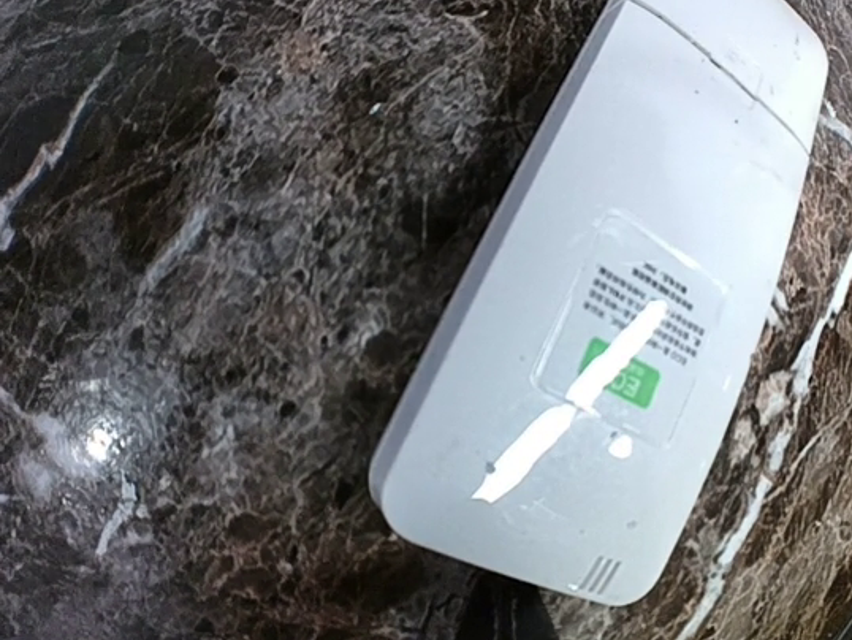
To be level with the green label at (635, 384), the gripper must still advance 1.0 cm.
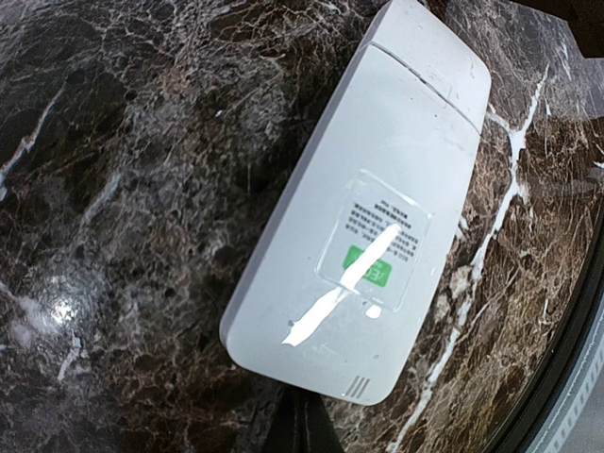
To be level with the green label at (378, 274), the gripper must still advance 1.0 cm.
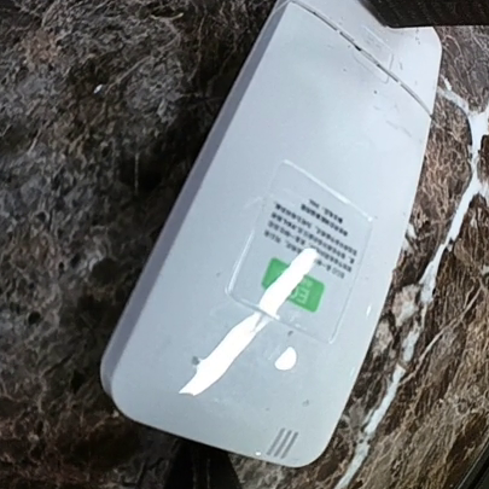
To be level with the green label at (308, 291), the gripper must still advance 1.0 cm.
